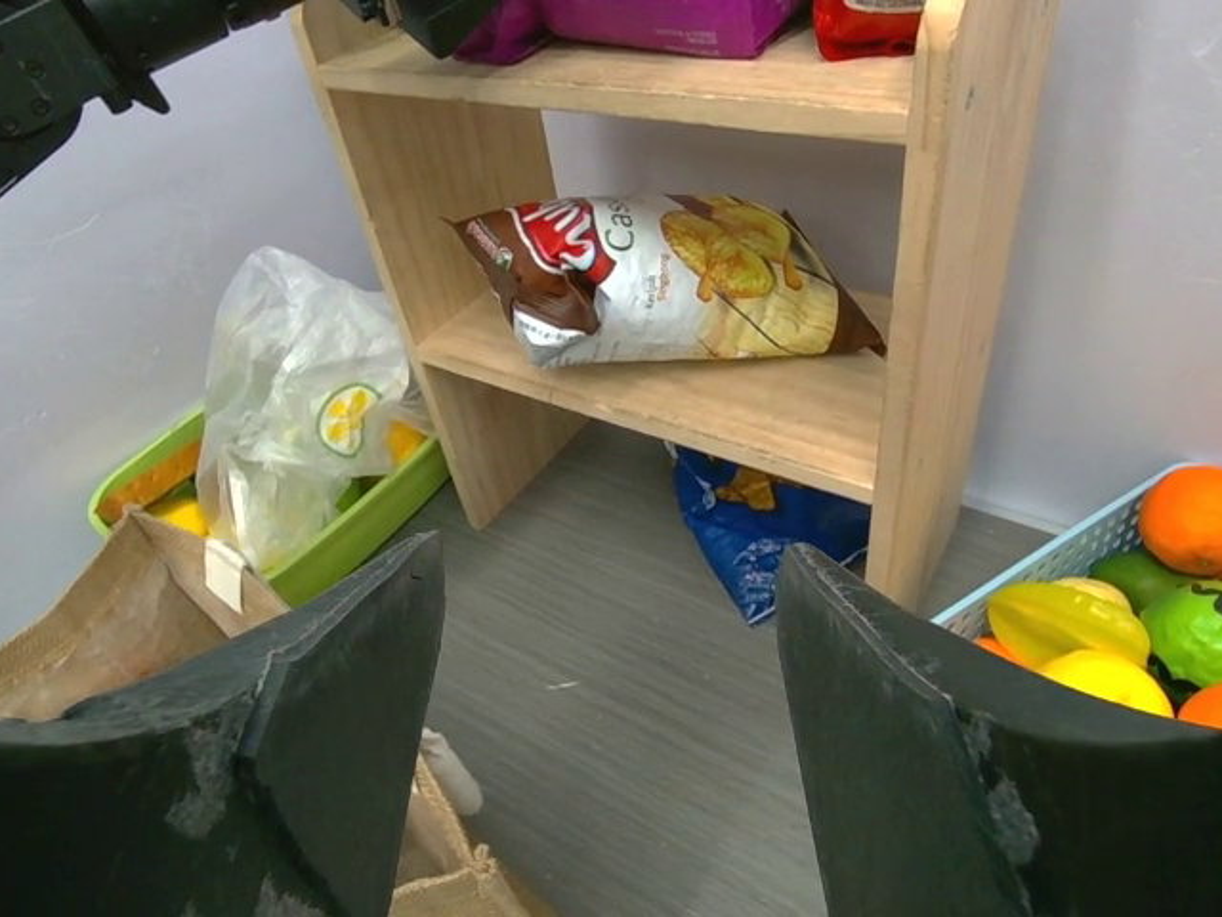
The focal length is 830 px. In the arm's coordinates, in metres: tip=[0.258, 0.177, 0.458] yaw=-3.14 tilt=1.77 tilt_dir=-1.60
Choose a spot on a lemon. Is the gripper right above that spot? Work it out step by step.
Lemon: pixel (1096, 673)
Where the gripper would land: below the image
Gap right in the image ~ 0.235 m
Gap up in the image ~ 0.182 m
Image right, in the arm's axes = (cos(yaw), sin(yaw)) = (cos(-3.14), sin(-3.14)) = (-1.000, -0.002)
Image up, in the arm's axes = (-sin(yaw), cos(yaw)) = (0.002, -1.000)
Move = gap right * image right + gap up * image up = 0.235 * (-1.000, -0.002) + 0.182 * (0.002, -1.000) = (-0.235, -0.182) m
Target = tip + move = (0.258, 0.177) + (-0.235, -0.182) = (0.023, -0.005) m
Distance to move = sqrt((-0.235)**2 + (-0.182)**2) = 0.297 m
Lined up (within 0.02 m)? 0.297 >= 0.02, so no
